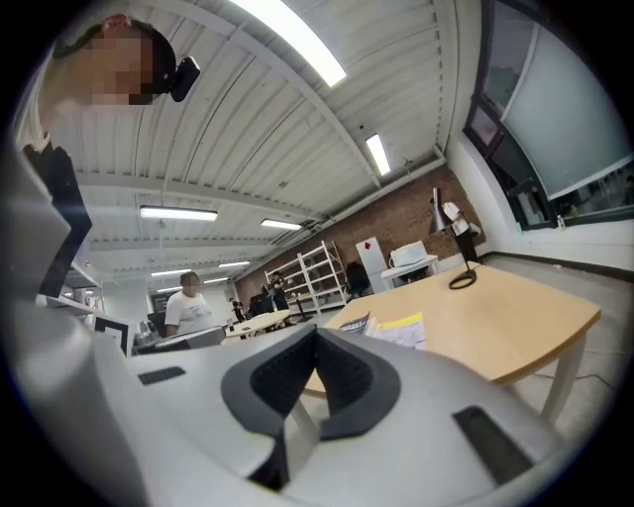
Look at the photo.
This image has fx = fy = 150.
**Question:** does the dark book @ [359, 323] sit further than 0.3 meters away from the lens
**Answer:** Yes

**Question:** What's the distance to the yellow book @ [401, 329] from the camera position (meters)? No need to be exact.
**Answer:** 0.5 meters

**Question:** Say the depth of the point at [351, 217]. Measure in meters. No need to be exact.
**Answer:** 4.3 meters

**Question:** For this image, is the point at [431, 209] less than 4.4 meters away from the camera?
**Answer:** Yes

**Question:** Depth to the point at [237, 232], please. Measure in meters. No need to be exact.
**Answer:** 3.8 meters

